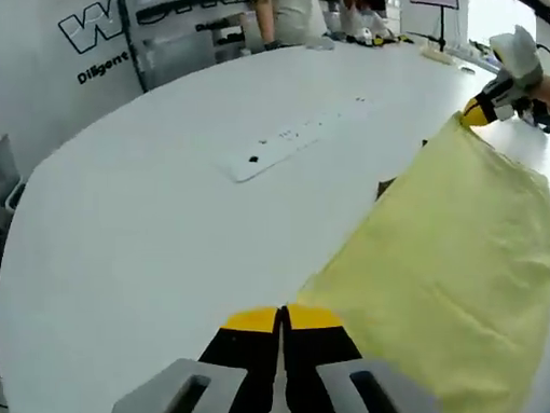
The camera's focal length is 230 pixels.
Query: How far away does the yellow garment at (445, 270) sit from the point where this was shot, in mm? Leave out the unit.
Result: 128
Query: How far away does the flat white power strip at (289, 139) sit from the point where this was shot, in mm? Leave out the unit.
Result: 269
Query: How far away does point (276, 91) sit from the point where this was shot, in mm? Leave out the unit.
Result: 395
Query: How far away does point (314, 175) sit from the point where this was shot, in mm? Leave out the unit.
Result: 220
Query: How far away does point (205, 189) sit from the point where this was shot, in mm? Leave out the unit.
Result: 224
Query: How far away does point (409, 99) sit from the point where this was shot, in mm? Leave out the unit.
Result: 345
